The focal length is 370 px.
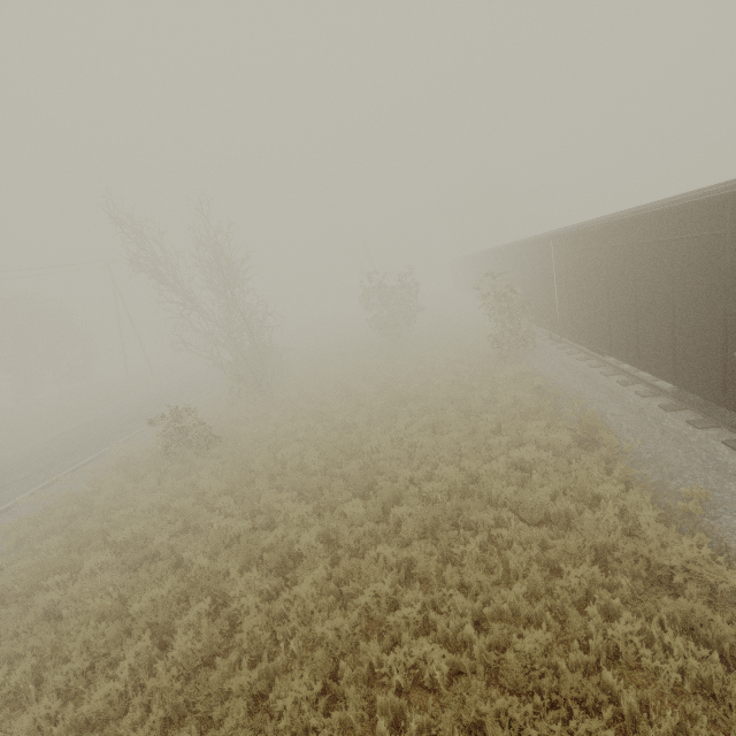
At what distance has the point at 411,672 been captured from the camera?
16.3 feet

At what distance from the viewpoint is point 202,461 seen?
12812 millimetres

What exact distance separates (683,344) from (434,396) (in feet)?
28.8

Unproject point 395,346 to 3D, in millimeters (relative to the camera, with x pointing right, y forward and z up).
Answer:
(1889, 25719, 1487)

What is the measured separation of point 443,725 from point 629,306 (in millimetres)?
9348

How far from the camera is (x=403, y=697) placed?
488 centimetres

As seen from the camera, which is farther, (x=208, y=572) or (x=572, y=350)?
(x=572, y=350)

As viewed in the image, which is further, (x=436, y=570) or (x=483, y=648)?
(x=436, y=570)

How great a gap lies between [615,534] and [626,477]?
77.5 inches

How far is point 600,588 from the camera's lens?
528 centimetres

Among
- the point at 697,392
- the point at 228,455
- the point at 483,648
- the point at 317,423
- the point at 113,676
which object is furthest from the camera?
the point at 317,423

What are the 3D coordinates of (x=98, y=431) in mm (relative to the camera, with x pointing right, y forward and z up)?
(-14702, 20062, -3480)

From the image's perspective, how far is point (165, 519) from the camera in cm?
1022

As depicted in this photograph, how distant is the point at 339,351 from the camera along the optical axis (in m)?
27.8

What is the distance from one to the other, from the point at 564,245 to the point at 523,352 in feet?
20.0

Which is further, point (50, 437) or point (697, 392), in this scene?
point (50, 437)

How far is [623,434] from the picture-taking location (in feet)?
29.1

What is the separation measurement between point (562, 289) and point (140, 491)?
51.8 feet

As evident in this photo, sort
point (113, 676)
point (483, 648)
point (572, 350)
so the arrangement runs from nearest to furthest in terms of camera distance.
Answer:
point (483, 648)
point (113, 676)
point (572, 350)

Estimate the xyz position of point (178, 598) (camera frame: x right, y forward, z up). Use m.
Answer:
(-3.73, 7.27, -4.55)

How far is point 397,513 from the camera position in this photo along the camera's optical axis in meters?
7.99

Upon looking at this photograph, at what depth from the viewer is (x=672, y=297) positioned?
7.46 meters
